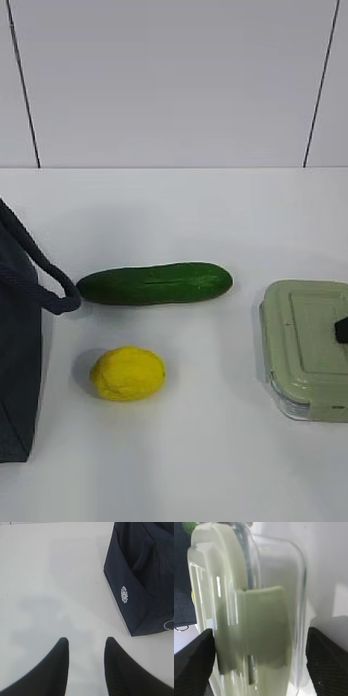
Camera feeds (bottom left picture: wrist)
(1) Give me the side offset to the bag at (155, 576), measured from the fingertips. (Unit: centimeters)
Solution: right: 9.5 cm
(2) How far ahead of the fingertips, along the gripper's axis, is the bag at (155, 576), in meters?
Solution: approximately 0.143 m
